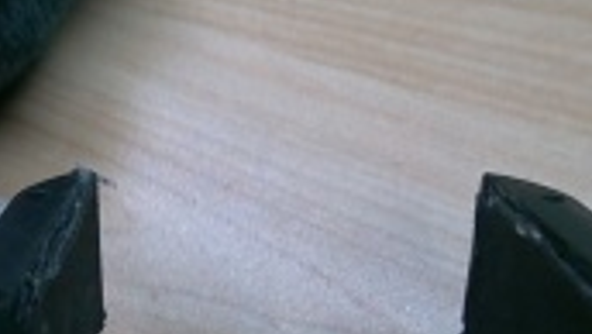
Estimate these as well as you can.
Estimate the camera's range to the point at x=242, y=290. 12.4 cm
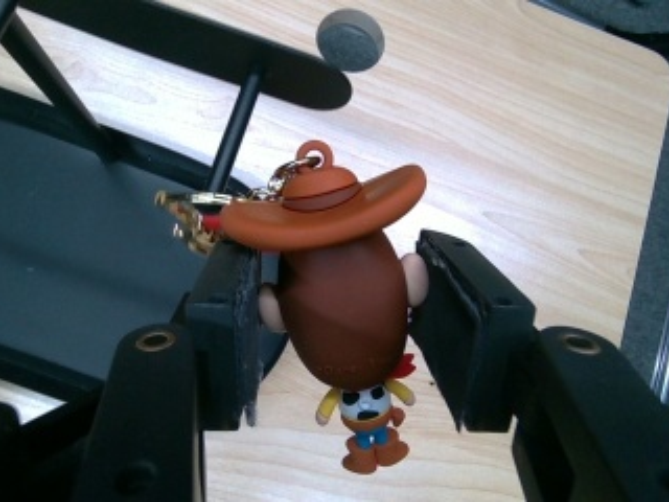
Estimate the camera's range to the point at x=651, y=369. 101.8 cm
